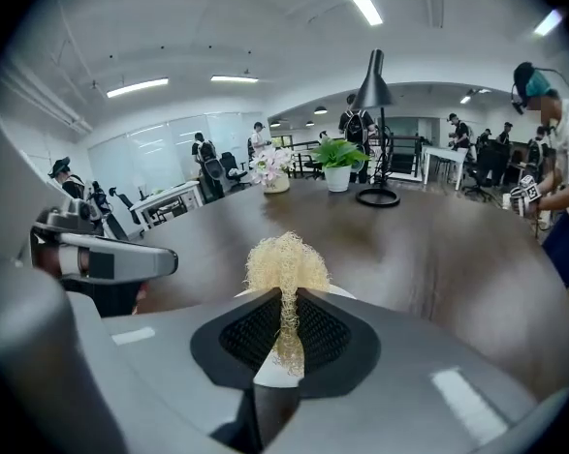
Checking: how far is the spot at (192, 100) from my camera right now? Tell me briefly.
2.63 metres from the camera.

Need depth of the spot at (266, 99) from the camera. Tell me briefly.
About 3.69 metres.

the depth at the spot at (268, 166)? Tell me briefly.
Estimated at 0.53 metres.

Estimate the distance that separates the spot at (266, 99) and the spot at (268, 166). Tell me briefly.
It comes to 4.96 metres.

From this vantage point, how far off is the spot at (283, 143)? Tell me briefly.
About 4.52 metres.

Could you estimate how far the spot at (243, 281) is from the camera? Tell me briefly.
0.23 metres, roughly.

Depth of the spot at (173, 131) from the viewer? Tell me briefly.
Its depth is about 2.68 metres.

